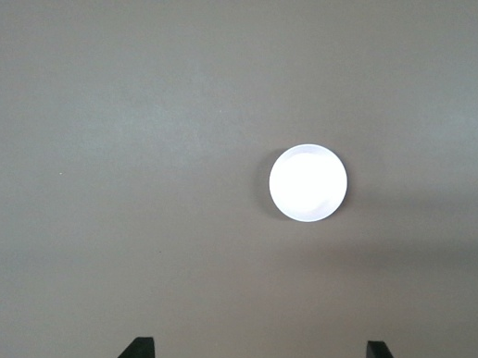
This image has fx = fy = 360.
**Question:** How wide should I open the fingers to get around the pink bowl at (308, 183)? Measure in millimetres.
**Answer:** It measures about 123 millimetres.

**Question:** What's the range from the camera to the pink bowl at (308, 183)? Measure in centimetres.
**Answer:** It's about 59 centimetres away.

